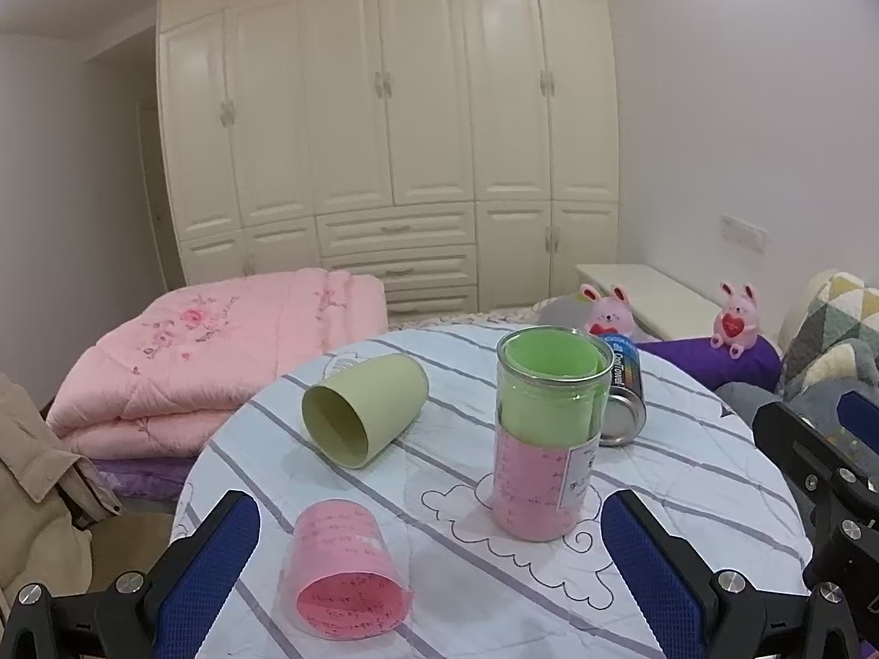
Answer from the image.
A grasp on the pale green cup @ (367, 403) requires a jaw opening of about 7.1 cm.
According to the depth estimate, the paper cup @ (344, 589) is 23.4 cm from the camera.
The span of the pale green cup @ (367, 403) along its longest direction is 11.9 cm.
